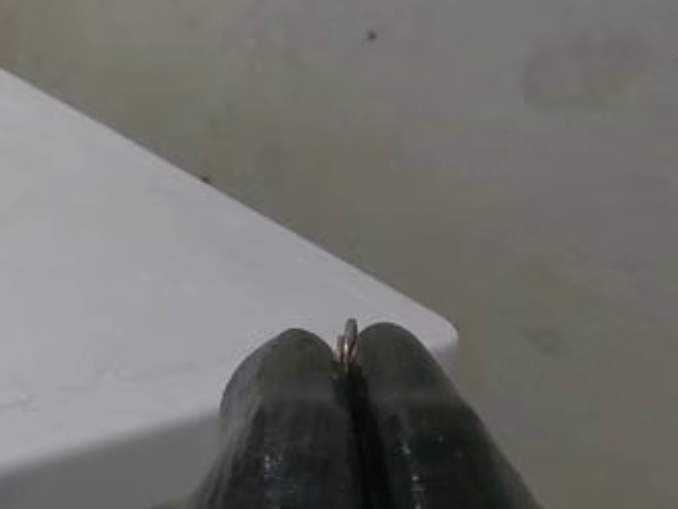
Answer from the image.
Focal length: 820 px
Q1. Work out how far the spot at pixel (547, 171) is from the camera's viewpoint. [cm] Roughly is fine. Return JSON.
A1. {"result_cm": 52}

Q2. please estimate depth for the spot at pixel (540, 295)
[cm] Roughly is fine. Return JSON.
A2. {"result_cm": 53}

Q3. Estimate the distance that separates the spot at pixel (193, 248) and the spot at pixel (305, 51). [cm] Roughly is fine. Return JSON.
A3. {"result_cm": 30}

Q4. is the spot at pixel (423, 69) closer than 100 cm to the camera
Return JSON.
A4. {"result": true}

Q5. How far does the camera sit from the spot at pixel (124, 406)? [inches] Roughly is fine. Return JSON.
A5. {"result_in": 11}

